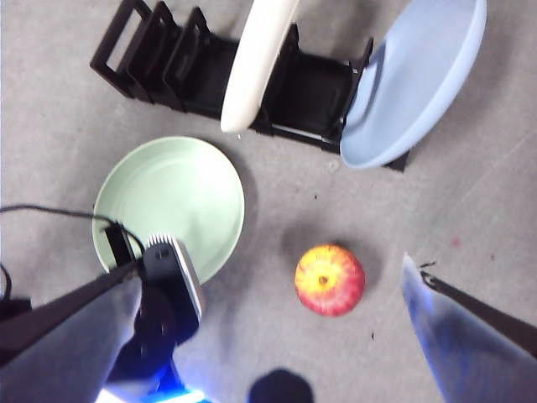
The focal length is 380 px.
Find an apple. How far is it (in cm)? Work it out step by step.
Location: (331, 280)
Edge pixels: (297, 264), (361, 296)
Size in pixels = √((361 - 297)² + (296 - 264)²) = 72 px
Real size ≈ 6.8 cm
Depth = focal length × real size / size in pixels = 380 × 6.8 / 72 = 35.9 cm
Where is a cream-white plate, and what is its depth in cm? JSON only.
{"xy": [256, 58], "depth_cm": 31.6}
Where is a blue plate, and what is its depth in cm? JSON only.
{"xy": [420, 80], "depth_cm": 34.8}
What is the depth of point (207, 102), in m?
0.509
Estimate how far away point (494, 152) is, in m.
0.419
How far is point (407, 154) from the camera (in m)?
0.431
